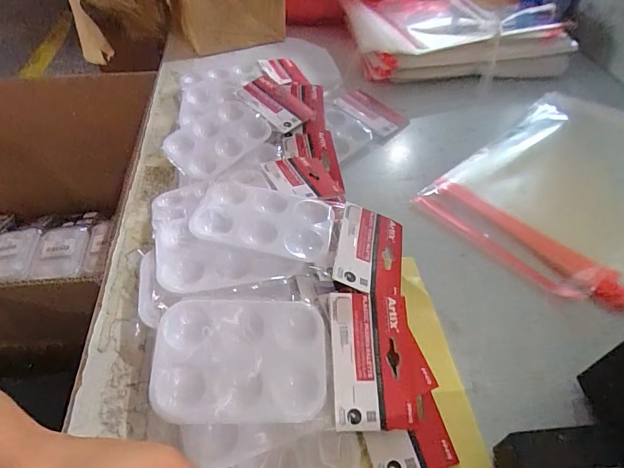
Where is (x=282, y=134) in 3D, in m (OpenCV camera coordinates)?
(-0.039, -0.129, 0.515)

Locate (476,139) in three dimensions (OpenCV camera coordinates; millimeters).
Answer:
(226, -130, 555)

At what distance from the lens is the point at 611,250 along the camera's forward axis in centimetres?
41.9

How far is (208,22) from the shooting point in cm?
78.3

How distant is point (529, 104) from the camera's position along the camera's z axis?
594 millimetres

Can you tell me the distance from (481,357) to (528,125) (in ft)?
1.187

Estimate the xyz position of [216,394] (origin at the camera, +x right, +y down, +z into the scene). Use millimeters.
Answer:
(-68, 114, 281)

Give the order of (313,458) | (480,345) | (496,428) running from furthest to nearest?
1. (480,345)
2. (496,428)
3. (313,458)

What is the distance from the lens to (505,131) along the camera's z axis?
555 mm

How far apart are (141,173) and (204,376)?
31.8 centimetres

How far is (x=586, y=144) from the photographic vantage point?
50.8cm

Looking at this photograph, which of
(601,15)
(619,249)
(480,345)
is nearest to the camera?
(480,345)

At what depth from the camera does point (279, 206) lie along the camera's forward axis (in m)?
0.381

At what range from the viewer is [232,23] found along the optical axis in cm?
77.3

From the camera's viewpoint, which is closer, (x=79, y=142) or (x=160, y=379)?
(x=160, y=379)

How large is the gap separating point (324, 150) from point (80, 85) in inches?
23.67

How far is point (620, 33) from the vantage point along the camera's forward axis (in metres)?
0.670

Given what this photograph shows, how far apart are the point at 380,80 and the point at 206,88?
0.274 metres

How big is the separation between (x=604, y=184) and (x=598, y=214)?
0.171ft

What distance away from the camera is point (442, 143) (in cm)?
54.9

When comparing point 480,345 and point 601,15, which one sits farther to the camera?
point 601,15

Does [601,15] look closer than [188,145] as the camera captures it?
No

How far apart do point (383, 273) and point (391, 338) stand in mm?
59
